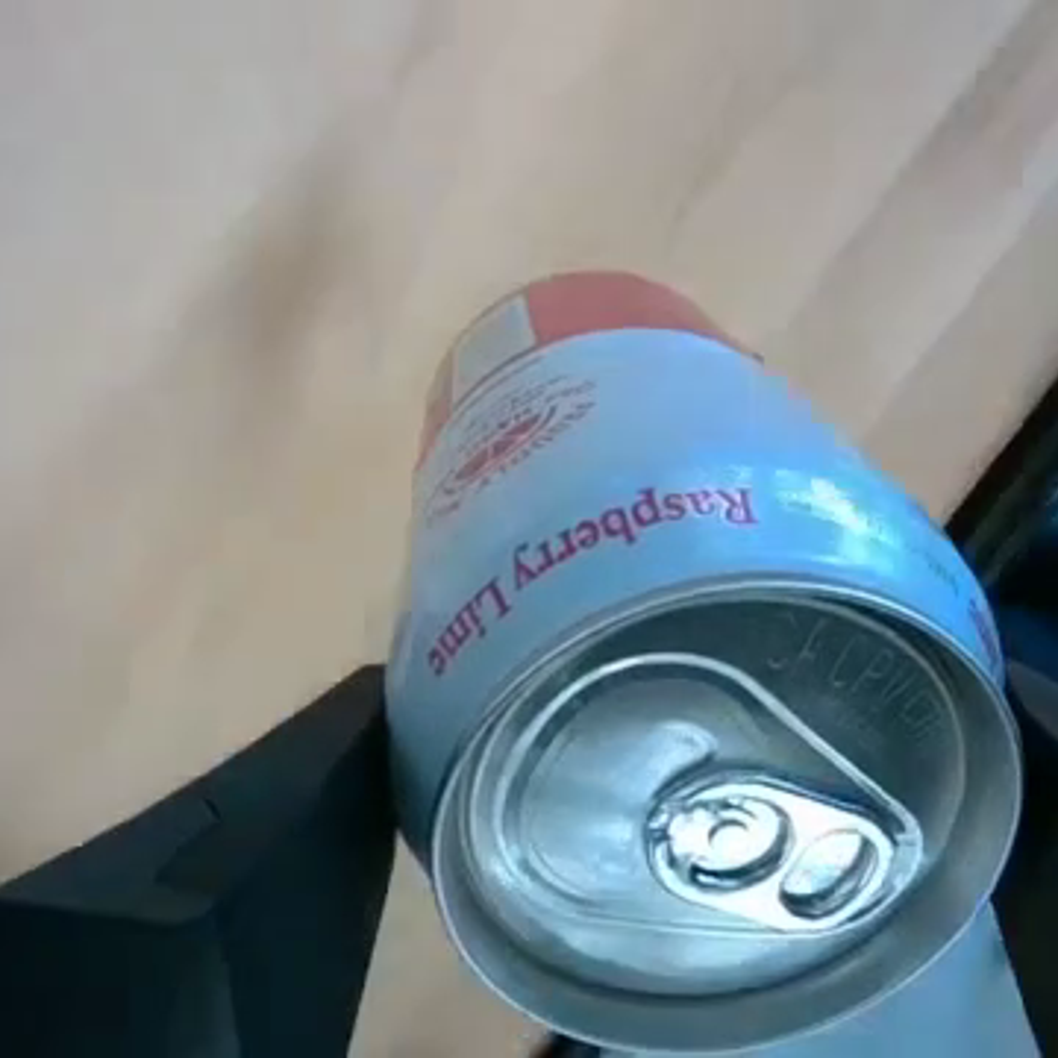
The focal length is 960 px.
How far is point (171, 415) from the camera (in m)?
0.260
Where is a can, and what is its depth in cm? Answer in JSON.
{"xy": [706, 762], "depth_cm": 8.4}
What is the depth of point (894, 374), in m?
0.319
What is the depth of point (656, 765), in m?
0.084
